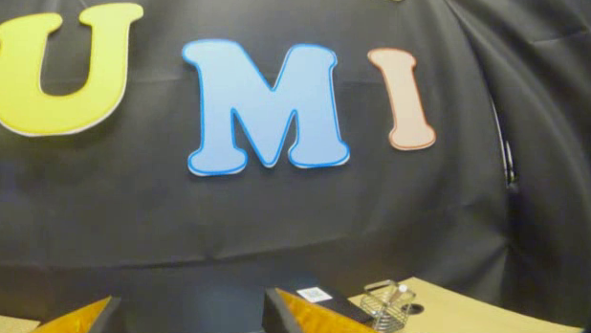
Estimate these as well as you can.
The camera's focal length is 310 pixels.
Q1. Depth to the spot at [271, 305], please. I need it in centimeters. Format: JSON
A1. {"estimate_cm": 14.1}

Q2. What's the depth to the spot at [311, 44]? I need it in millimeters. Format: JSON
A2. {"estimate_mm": 719}

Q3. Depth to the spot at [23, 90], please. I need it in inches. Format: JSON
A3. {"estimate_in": 15.8}

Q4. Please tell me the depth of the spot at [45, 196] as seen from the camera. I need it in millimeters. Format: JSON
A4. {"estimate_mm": 424}

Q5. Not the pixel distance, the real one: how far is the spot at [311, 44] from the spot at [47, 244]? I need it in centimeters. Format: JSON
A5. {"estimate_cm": 78.7}

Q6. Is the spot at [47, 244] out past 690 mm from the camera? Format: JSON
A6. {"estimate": false}

